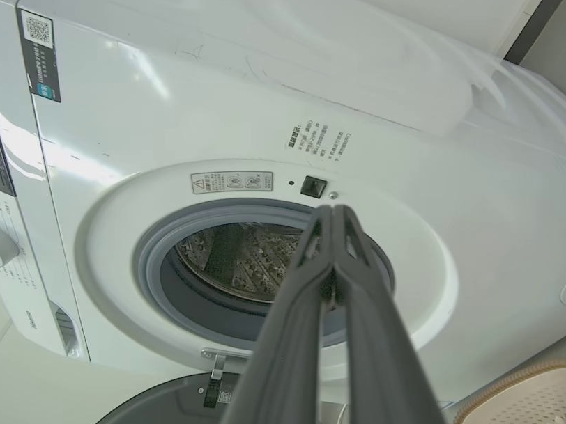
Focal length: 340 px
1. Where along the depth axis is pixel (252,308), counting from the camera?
64.3 centimetres.
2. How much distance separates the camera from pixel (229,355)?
62.4 centimetres.
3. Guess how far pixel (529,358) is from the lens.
54.4 centimetres.
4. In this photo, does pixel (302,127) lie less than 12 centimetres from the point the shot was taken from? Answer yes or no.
No.
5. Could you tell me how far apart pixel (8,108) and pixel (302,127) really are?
24.5 centimetres.
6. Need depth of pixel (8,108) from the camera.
30.6 centimetres.
